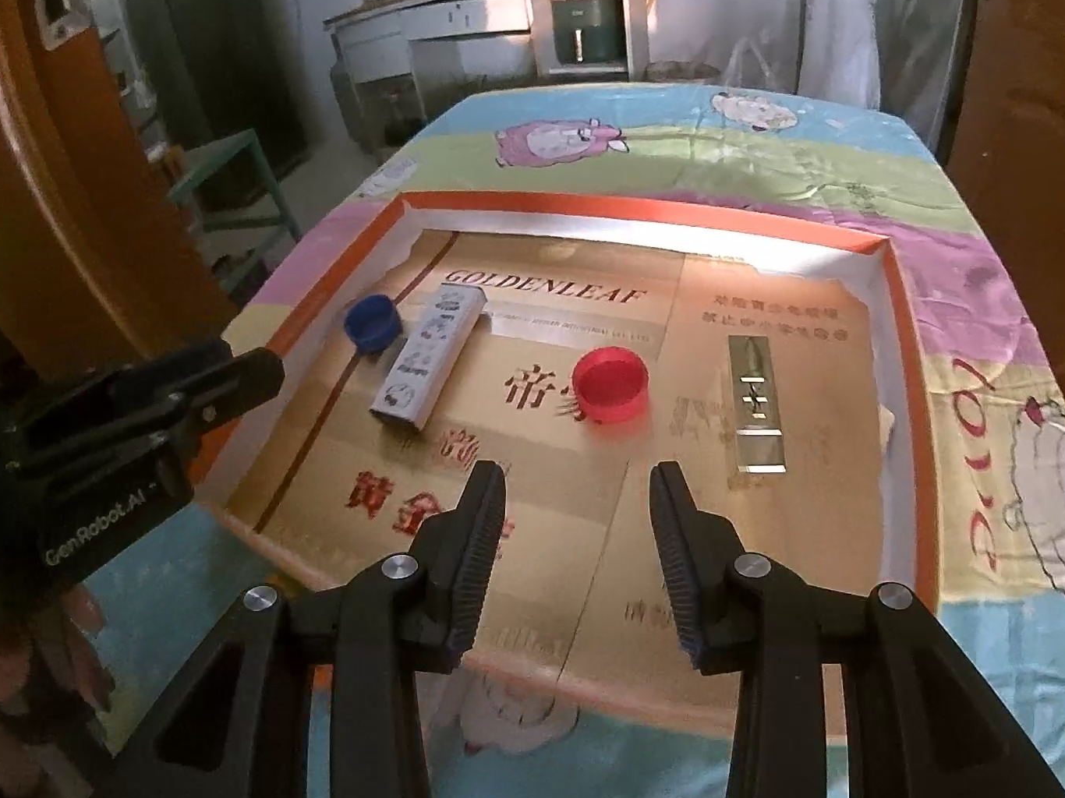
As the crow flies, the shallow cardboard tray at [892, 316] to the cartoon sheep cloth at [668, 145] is 9.5 inches.
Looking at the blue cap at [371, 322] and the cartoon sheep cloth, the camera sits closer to the blue cap.
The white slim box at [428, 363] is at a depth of 8.2 inches.
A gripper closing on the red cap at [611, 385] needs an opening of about 1.2 inches.
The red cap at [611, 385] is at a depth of 7.5 inches.
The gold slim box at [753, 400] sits 6.7 inches from the camera.
